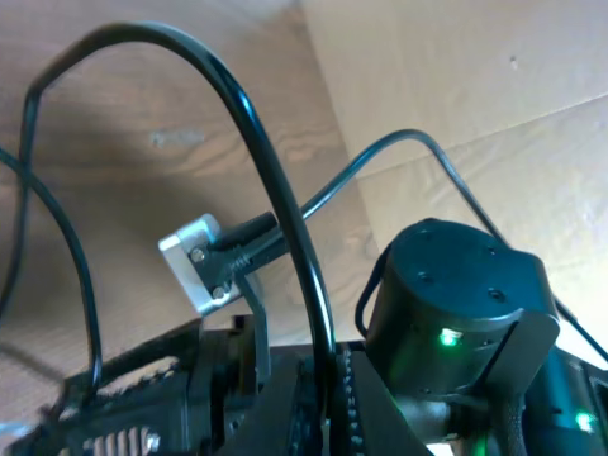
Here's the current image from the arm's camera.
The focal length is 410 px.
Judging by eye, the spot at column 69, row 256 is 323 mm from the camera.
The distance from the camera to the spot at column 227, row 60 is 579 mm.
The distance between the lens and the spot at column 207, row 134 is 502 mm.
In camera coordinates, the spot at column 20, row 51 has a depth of 330 mm.
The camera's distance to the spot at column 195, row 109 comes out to 495 mm.
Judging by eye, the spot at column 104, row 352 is 329 mm from the camera.
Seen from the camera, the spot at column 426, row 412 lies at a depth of 177 mm.
